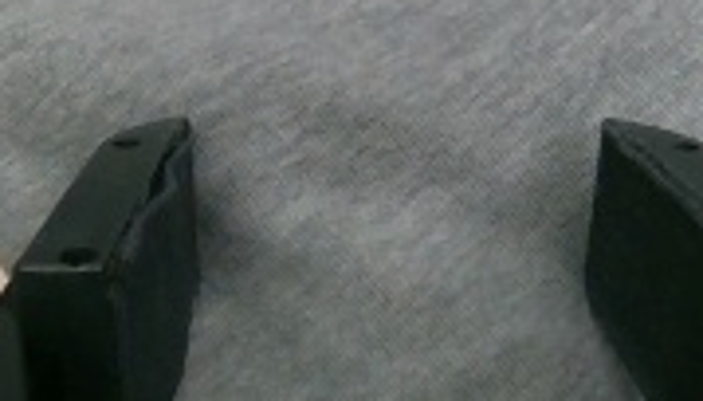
The distance from the camera to the spot at <88, 355> is 68 millimetres.
The distance of the spot at <614, 312> from the spot at <119, 347> is about 52 millimetres.
Along the camera's viewing axis, the spot at <614, 312> is 92 millimetres out.
A straight line from the spot at <88, 355> to the spot at <430, 76> would be 55 millimetres long.
